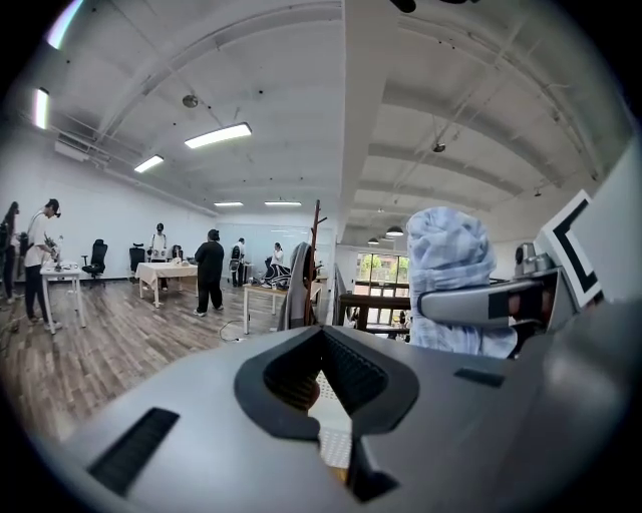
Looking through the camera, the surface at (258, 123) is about 2.24 m away.
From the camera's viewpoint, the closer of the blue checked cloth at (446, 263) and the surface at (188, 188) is the blue checked cloth at (446, 263).
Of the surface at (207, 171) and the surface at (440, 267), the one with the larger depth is the surface at (207, 171).
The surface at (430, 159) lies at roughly 2.74 m from the camera.
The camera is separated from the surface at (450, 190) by 3.76 m.
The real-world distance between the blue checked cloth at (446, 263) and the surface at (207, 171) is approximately 5.90 m.
